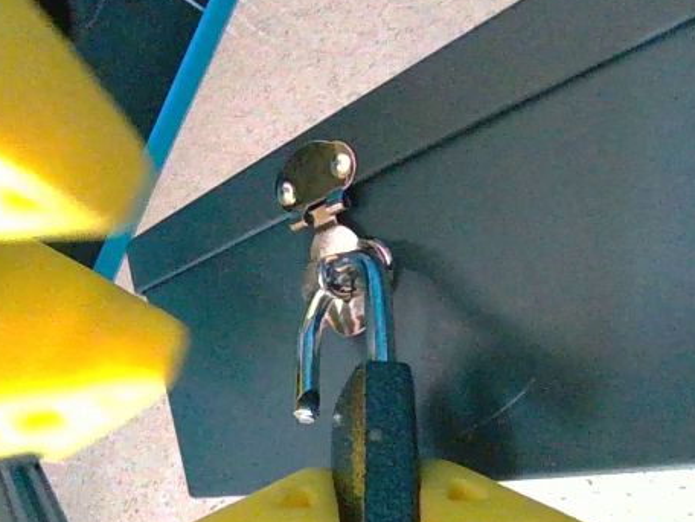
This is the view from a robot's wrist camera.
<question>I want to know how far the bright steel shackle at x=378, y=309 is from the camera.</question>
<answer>That's 101 mm.</answer>
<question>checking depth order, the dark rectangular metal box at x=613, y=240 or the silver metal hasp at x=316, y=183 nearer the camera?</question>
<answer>Closer: the dark rectangular metal box</answer>
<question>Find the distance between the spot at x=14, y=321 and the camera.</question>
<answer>Around 124 mm.</answer>
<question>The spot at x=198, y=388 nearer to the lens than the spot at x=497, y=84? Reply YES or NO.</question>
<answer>NO</answer>
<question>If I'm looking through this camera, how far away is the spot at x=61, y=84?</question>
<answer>84 mm or so.</answer>
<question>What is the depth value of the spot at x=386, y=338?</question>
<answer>Looks like 96 mm.</answer>
